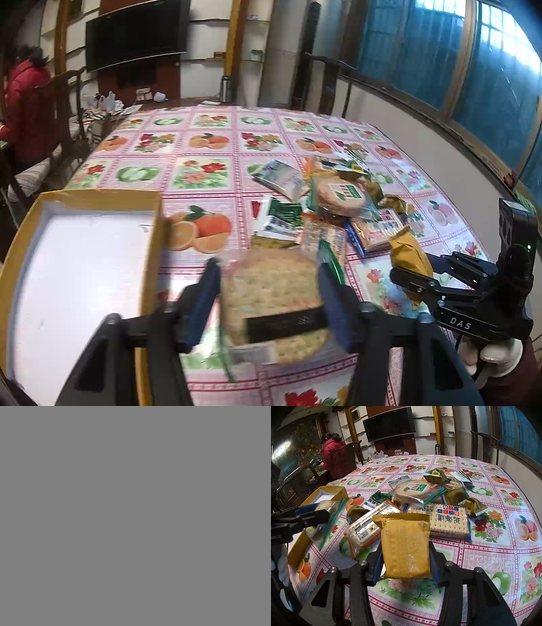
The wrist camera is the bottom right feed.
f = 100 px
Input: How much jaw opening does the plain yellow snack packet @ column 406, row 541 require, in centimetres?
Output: approx. 4.2 cm
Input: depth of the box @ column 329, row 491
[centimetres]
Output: approx. 34.2 cm
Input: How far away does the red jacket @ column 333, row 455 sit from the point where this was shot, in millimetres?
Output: approx. 934 mm
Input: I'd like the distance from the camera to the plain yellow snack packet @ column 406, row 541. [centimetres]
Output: approx. 9.0 cm
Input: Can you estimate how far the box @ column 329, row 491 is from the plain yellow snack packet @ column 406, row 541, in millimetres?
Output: approx. 431 mm
